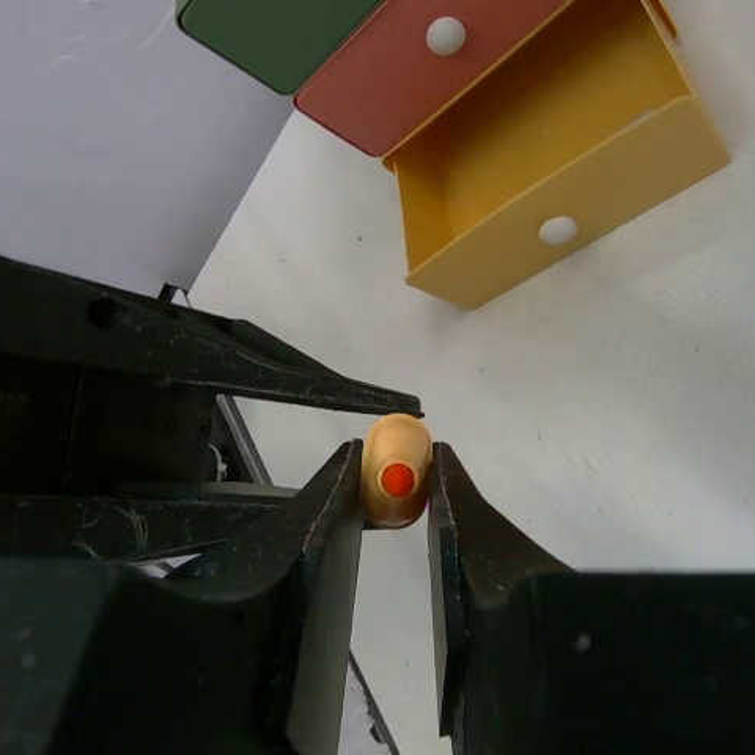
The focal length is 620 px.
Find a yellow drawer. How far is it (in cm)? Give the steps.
Pixel: (587, 129)
Opposite edges: (405, 223), (680, 66)
Size in the image = sqrt((680 - 405)^2 + (223 - 66)^2) = 317 px
Real size: about 18.7 cm
Depth = focal length * real size / size in the image = 620 * 18.7 / 317 = 36.6 cm
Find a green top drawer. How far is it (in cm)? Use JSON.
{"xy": [279, 40], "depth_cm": 32.6}
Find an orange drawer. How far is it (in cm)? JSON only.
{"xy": [416, 55], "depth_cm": 34.5}
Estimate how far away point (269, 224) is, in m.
0.660
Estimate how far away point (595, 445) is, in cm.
33.7
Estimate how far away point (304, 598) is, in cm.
6.7
